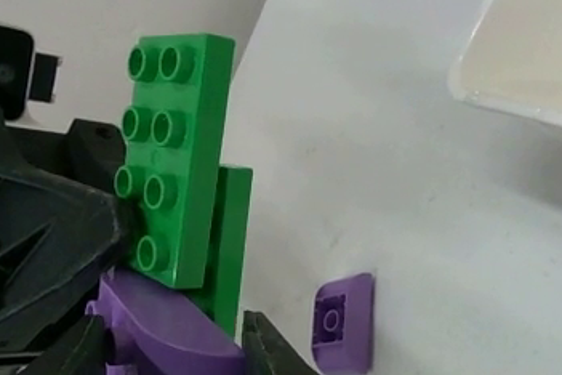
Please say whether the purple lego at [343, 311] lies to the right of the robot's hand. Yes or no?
yes

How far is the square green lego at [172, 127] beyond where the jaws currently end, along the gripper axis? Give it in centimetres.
around 4.2 centimetres

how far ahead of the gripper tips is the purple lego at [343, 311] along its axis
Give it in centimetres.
around 13.4 centimetres

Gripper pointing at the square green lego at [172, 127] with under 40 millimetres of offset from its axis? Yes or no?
yes

